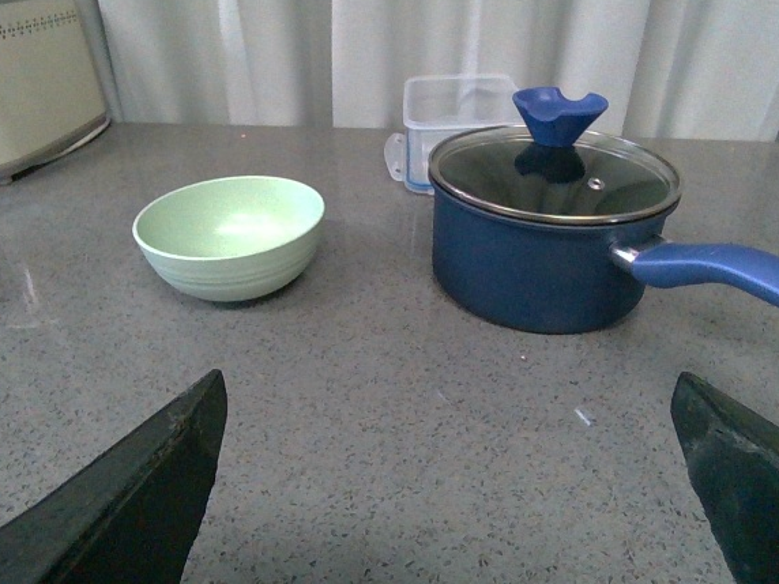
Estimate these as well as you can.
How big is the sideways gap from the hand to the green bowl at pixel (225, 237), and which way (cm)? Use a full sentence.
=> The sideways correction needed to align the end effector with the green bowl at pixel (225, 237) is 14.8 cm to the left.
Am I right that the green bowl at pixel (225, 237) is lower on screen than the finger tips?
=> No.
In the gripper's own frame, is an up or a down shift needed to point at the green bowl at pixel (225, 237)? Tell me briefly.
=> Go down.
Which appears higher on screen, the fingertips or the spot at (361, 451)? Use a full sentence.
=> In the picture, the fingertips appear higher than the spot at (361, 451).
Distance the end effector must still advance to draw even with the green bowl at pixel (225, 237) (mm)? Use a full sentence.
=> Moving straight along its axis, the tool tip reaches the level of the green bowl at pixel (225, 237) after 322 mm.
